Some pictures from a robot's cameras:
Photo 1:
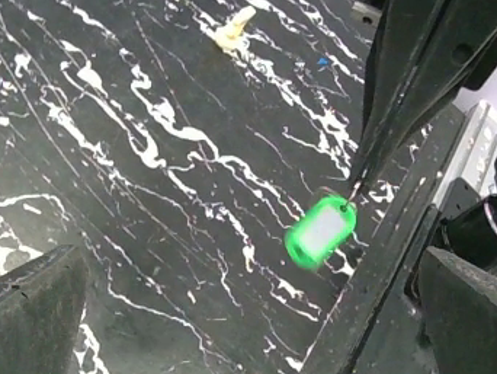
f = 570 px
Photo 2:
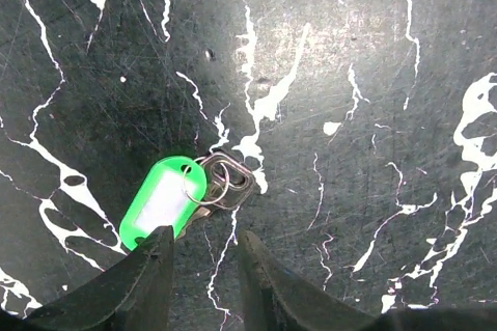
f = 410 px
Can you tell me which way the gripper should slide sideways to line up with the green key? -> Left
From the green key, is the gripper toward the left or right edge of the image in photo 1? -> Left
